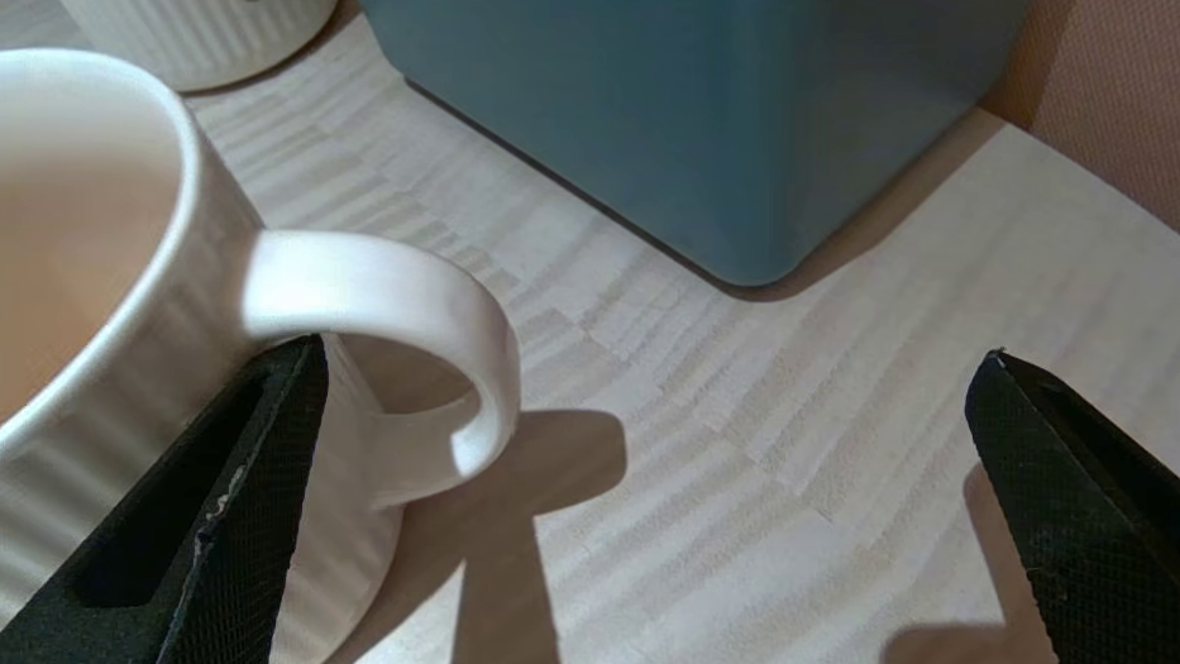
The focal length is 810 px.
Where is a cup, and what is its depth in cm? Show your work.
Position in the image: (202, 8)
Opposite edges: (72, 15), (329, 15)
Span in the image = 329 − 72 = 257 px
Actual span ≈ 8.3 cm
Distance from the camera = focal length × actual span / span in the image = 810 × 8.3 / 257 = 26.2 cm
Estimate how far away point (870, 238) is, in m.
0.20
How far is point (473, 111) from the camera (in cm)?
23.8
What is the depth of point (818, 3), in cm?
13.7
